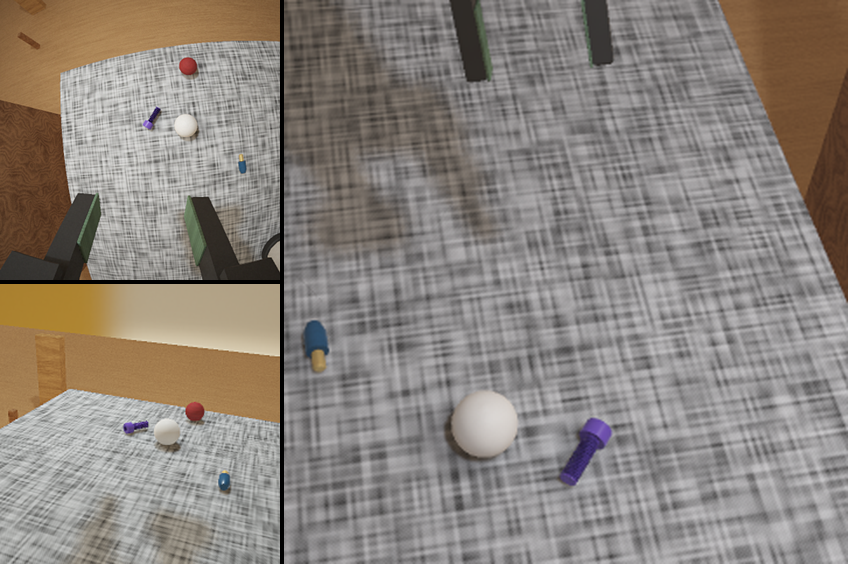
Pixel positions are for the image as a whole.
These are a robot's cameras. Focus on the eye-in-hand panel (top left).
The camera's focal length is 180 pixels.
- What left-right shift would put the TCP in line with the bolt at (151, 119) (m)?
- right by 0.011 meters
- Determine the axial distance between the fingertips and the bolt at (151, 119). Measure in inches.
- 10.0 inches
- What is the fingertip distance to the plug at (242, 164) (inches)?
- 10.9 inches
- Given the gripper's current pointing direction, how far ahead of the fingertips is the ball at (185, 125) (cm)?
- 21.3 centimeters
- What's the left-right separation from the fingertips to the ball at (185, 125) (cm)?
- right by 6.8 centimeters
